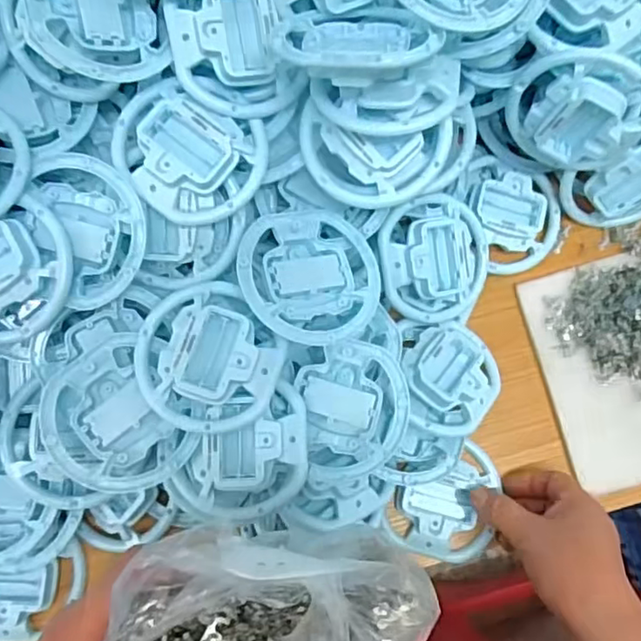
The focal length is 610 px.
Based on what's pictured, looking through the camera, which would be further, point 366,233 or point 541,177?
point 541,177

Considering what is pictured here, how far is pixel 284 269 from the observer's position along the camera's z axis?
17.31 inches

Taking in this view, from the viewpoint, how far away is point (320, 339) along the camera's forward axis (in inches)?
17.06

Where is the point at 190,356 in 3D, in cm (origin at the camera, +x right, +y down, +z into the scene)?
(-8.7, 2.4, 40.6)

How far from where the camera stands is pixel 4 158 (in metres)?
0.413

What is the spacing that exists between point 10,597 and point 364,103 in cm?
45.5

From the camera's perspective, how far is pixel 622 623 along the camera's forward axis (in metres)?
0.360

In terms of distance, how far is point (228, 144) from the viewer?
16.10 inches

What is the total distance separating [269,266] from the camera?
1.417 ft

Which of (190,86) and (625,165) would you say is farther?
(625,165)

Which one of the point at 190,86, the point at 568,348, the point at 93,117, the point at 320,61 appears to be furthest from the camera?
the point at 568,348

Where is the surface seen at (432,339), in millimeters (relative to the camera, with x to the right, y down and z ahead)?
(90, 15, 489)

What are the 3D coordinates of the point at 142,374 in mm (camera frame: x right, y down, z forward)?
(-122, 37, 418)

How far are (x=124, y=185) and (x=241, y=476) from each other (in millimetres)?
213

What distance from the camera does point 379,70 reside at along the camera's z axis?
0.361 m

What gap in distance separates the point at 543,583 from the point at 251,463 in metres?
0.208

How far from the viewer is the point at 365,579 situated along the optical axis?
214mm

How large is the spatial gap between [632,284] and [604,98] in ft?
0.531

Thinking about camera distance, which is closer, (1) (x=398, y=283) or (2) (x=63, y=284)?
(2) (x=63, y=284)

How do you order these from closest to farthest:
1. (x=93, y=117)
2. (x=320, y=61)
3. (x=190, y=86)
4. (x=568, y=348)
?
(x=320, y=61)
(x=190, y=86)
(x=93, y=117)
(x=568, y=348)

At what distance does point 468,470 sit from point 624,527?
0.807 m

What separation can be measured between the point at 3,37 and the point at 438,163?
12.41 inches

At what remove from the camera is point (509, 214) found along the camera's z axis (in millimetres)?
523
